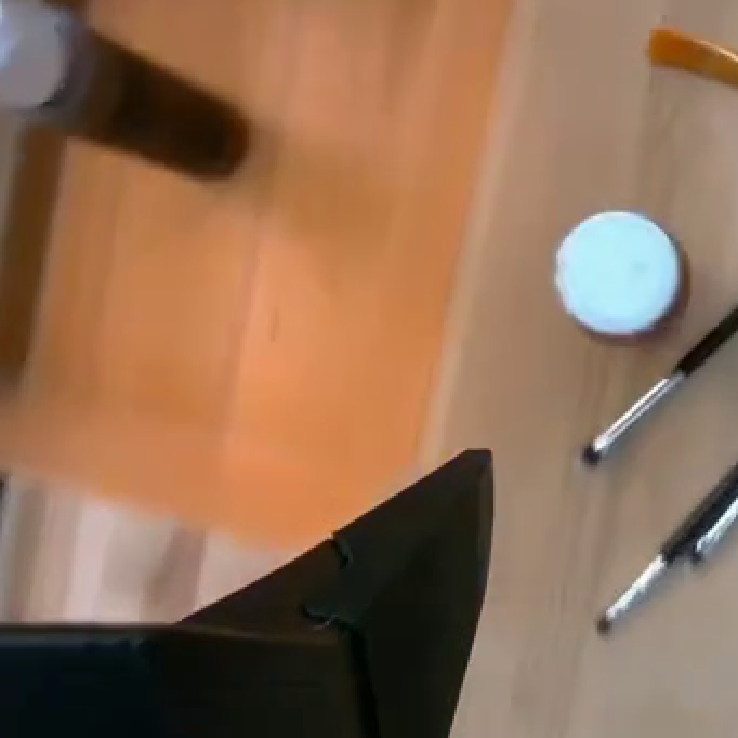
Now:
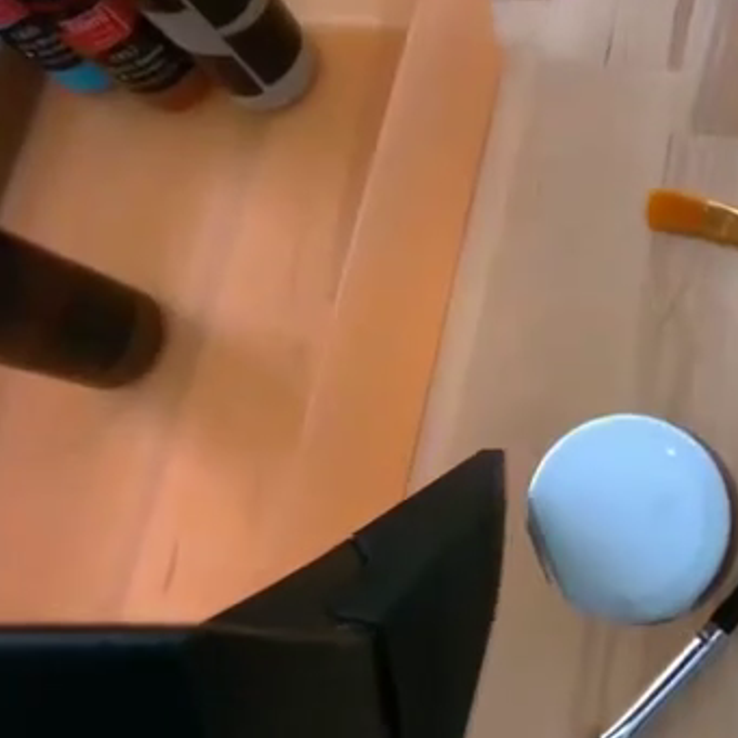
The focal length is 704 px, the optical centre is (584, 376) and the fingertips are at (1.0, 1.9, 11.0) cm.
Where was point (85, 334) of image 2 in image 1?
[199, 136]
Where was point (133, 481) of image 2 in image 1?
[236, 257]
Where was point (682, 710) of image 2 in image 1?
[649, 430]
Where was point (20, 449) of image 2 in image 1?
[142, 229]
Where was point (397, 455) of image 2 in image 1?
[447, 244]
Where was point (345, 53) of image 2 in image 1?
out of view
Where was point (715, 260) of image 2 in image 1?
[700, 92]
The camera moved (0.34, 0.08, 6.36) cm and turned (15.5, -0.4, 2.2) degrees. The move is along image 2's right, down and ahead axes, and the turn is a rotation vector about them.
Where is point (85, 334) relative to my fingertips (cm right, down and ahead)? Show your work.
In image 1: (199, 136)
Lens distortion: small
Corrected for the turn = (199, 136) rotated by (-15.5, 0.4, -2.2) degrees = (219, 349)
Parallax in x = 219 - 85 = 134 px
Pixels from centre = 219 - 584 = -365 px
Depth = (focal length * move right - pixels from centre * move ahead) / parallax = (704 * 0.34 - (-365) * 6.36) / 134 = (239.36 - (-2321.4)) / 134 = 2560.76 / 134 = 19.1 cm
Right of the camera: about -13.7 cm
Down from the camera: about -1.1 cm
From the fingertips = (right, down, depth) - fingertips = (-13.7, -1.1, 19.1) - (1.0, 1.9, 11.0) = (-14.7, -3.0, 8.1) cm
Would closing now pinch that exact spot? no
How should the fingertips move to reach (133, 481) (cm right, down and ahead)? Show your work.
In image 1: (236, 257)
Lens distortion: small
Corrected for the turn = (236, 257) rotated by (-15.5, 0.4, -2.2) degrees = (244, 462)
Parallax in x = 244 - 133 = 111 px
Pixels from centre = 244 - 584 = -340 px
Depth = (focal length * move right - pixels from centre * move ahead) / parallax = (704 * 0.34 - (-340) * 6.36) / 111 = (239.36 - (-2162.4)) / 111 = 2401.76 / 111 = 21.6 cm
Right of the camera: about -14.0 cm
Down from the camera: about 3.3 cm
From the fingertips = (right, down, depth) - fingertips = (-14.0, 3.3, 21.6) - (1.0, 1.9, 11.0) = (-15.0, 1.4, 10.6) cm
Would closing now pinch that exact spot? no
